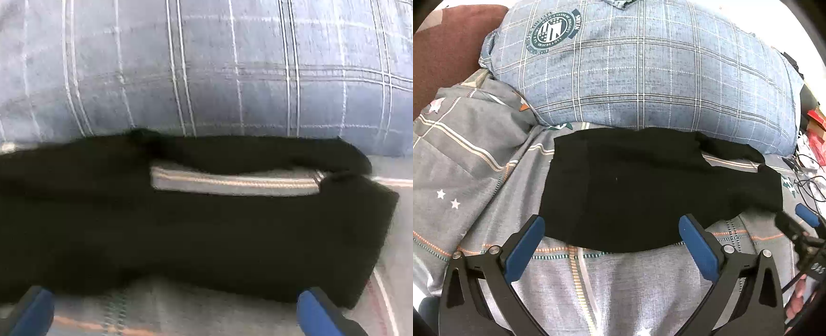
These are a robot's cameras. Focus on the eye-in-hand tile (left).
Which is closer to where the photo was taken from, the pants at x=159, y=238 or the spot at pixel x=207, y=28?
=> The pants at x=159, y=238
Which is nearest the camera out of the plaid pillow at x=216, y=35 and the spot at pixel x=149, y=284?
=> The spot at pixel x=149, y=284
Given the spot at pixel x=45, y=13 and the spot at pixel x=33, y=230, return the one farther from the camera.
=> The spot at pixel x=45, y=13
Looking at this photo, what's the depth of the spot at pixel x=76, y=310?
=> 17.2 centimetres
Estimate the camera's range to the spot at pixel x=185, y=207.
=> 25.9 centimetres
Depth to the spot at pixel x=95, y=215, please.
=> 24.1 centimetres
